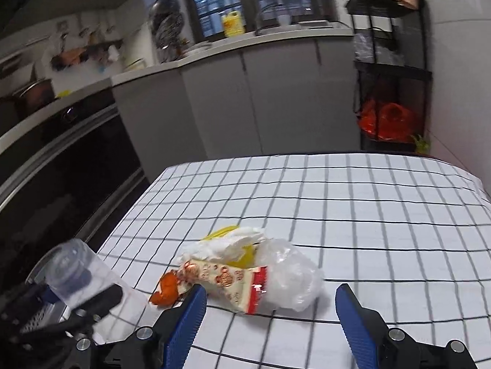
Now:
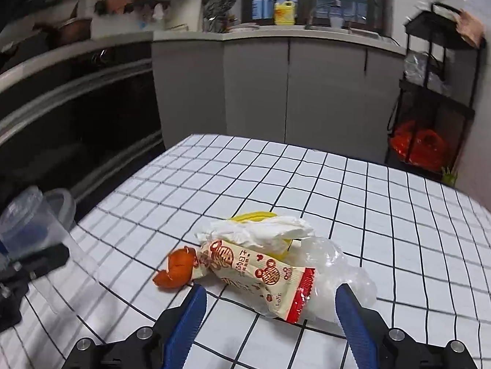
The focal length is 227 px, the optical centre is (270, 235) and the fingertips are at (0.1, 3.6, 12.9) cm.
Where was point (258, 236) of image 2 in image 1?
[215, 250]
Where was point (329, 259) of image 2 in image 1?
[280, 256]
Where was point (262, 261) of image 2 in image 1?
[218, 269]
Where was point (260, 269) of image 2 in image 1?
[218, 276]
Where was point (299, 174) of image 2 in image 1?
[263, 182]
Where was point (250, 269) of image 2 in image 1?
[211, 277]
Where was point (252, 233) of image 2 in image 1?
[211, 248]
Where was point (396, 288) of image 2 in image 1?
[358, 268]
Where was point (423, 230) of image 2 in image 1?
[387, 205]
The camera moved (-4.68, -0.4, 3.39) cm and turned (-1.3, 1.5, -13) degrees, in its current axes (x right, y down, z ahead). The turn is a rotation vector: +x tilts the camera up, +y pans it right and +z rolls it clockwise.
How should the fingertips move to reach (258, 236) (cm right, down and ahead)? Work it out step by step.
Same point in image 1: (215, 250)
Lens distortion: small
With the camera's turn undone = (215, 250) rotated by (1.3, -1.5, 13) degrees = (207, 231)
Shift in x = 207 - 258 = -51 px
Pixels from centre = 207 - 270 = -63 px
Depth = (focal length * move right - pixels from centre * move ahead) / shift = (227 * (-4.68) - (-63) * 3.39) / (-51) = (-1062.36 - (-213.57)) / (-51) = -848.79 / (-51) = 16.6 cm
Right of the camera = (x - centre x) * depth / focal length = (258 - 270) * 16.6 / 227 = -0.9 cm
Down from the camera = (y - centre y) * depth / focal length = (236 - 235) * 16.6 / 227 = 0.1 cm
From the fingertips = (right, down, depth) - fingertips = (-0.9, 0.1, 16.6) - (0.1, 3.6, 12.9) = (-1.0, -3.5, 3.7) cm
Between the fingers? no
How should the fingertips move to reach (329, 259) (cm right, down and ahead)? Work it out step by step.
Same point in image 1: (280, 256)
Lens distortion: small
With the camera's turn undone = (280, 256) rotated by (1.3, -1.5, 13) degrees = (270, 252)
Shift in x = 270 - 329 = -59 px
Pixels from centre = 270 - 270 = 0 px
Depth = (focal length * move right - pixels from centre * move ahead) / shift = (227 * (-4.68) - 0 * 3.39) / (-59) = (-1062.36 - 0) / (-59) = -1062.36 / (-59) = 18.0 cm
Right of the camera = (x - centre x) * depth / focal length = (329 - 270) * 18.0 / 227 = 4.7 cm
Down from the camera = (y - centre y) * depth / focal length = (259 - 235) * 18.0 / 227 = 1.9 cm
From the fingertips = (right, down, depth) - fingertips = (4.7, 1.9, 18.0) - (0.1, 3.6, 12.9) = (4.6, -1.7, 5.1) cm
Between the fingers? no
